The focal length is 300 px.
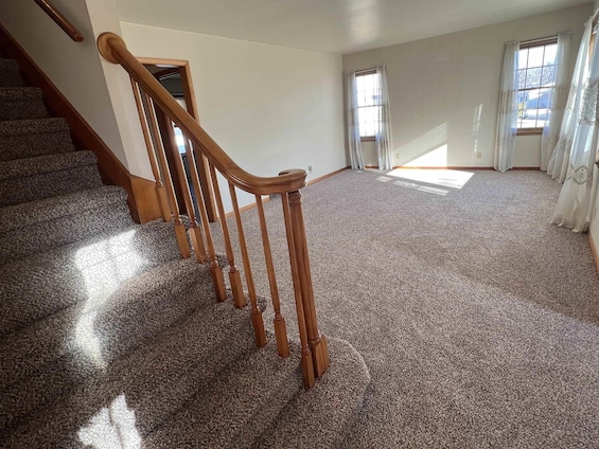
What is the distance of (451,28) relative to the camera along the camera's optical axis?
4613 mm

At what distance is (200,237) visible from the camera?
1520mm

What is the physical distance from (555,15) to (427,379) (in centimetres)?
569

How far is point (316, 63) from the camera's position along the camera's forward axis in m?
5.56

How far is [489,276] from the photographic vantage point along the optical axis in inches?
89.5

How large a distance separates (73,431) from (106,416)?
0.08 metres

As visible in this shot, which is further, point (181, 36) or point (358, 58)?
point (358, 58)

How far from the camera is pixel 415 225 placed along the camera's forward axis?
11.0 ft

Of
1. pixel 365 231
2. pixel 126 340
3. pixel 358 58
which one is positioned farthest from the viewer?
pixel 358 58

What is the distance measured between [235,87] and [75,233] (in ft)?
10.8

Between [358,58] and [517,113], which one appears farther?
[358,58]

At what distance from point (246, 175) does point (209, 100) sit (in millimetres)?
3169

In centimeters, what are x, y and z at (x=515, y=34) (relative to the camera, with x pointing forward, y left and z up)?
(459, -341, 301)

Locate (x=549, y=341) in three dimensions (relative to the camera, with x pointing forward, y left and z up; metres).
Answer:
(1.64, -1.37, -0.64)

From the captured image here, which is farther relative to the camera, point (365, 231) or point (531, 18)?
point (531, 18)

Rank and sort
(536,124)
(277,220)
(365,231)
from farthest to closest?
(536,124), (277,220), (365,231)

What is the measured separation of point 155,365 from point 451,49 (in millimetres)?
6208

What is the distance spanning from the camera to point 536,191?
4.06 meters

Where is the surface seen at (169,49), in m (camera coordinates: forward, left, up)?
(3.37, 1.46, 1.97)

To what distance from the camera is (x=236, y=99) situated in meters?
4.11

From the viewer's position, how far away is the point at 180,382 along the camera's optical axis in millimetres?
1157

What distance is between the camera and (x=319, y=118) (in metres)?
5.84

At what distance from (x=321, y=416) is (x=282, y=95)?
15.2 ft
